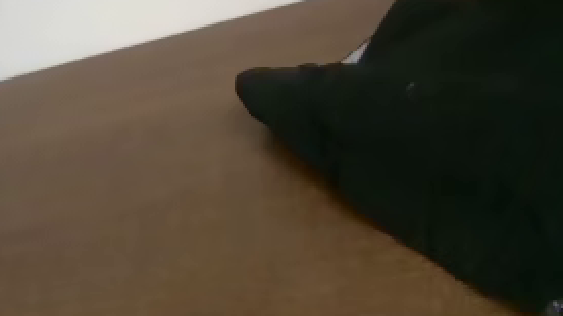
<question>I want to know how far pixel (490, 162) is from the camera. In centimeters, please.</question>
<answer>Approx. 31.9 cm.</answer>
<question>what is distance between pixel (490, 162) and pixel (415, 51)
In centimeters, please.</question>
<answer>Approx. 16.3 cm.</answer>
<question>How far is pixel (408, 62) away from pixel (41, 141) in centimeters?</question>
<answer>Approx. 30.4 cm.</answer>
<question>What depth would a depth sensor at the camera report for pixel (121, 33) in centimeters?</question>
<answer>Approx. 64.4 cm.</answer>
<question>So how far away from us is pixel (41, 141) in this picture in centimeters?</question>
<answer>Approx. 54.1 cm.</answer>
<question>Pixel (408, 62): how much farther than pixel (543, 243) in centimeters?</question>
<answer>Approx. 16.0 cm.</answer>
<question>Pixel (415, 51) is how far from the camera in centimeters?</question>
<answer>Approx. 46.3 cm.</answer>
